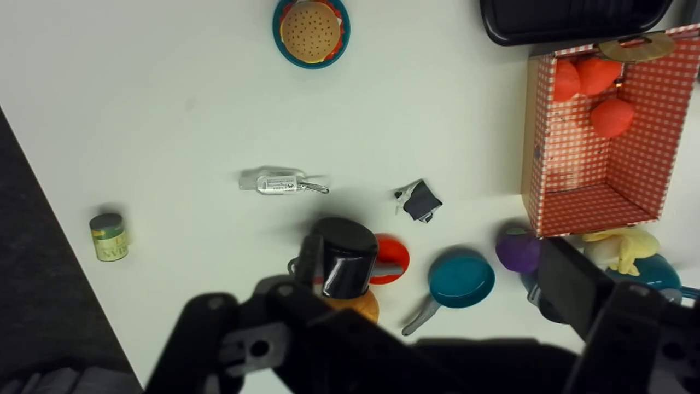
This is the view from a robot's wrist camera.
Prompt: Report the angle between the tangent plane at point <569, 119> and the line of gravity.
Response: Approximately 89 degrees.

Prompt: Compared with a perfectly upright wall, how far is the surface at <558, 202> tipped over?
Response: Approximately 10 degrees.

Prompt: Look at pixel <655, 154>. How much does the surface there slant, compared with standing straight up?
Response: Approximately 6 degrees.

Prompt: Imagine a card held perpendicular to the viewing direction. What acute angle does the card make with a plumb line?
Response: Approximately 61 degrees.

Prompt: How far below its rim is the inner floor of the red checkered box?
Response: Approximately 9.7 cm.

